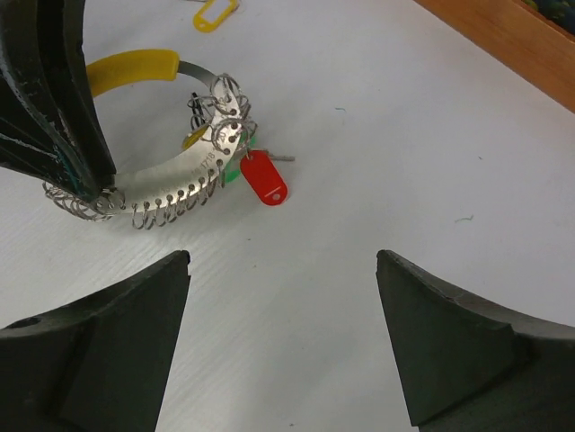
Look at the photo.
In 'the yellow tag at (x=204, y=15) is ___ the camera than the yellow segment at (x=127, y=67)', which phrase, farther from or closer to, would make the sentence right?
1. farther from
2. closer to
1. farther from

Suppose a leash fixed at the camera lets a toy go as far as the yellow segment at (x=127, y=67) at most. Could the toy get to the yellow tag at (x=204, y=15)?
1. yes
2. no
2. no

